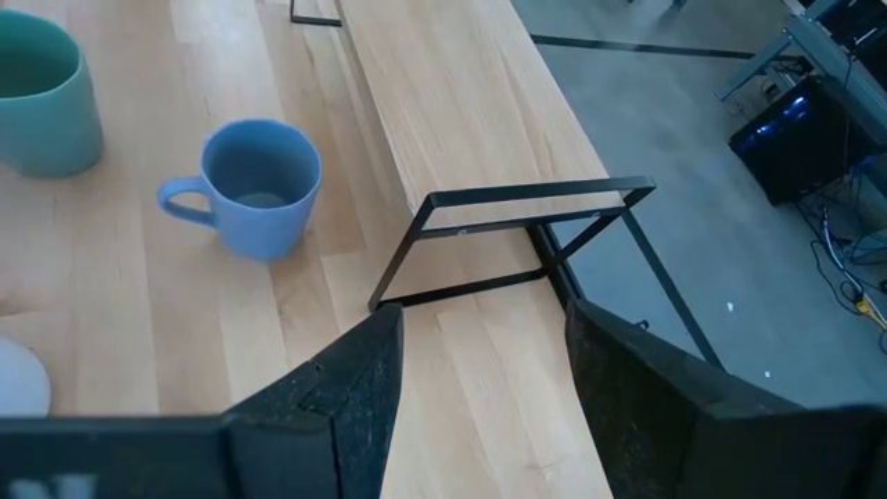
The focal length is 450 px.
Self-check: in my camera frame, up or down to aim at the green mug seen at <50, 125>?
=> Up, in its own frame.
Need the left-right offset of the green mug seen at <50, 125> wrt the fingertips.
=> Around 11.7 in left.
Determine how far the end effector tips are from the handle seen at <189, 185>.
=> Close to 11.6 in.
